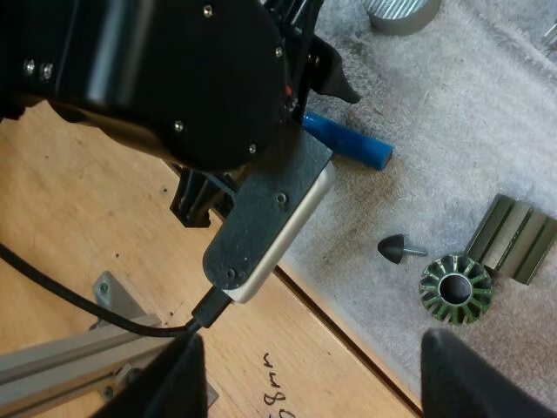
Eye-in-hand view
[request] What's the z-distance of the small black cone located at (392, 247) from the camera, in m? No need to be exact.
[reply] Approximately 0.34 meters.
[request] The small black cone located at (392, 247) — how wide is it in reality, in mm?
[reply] Approximately 16 millimeters.
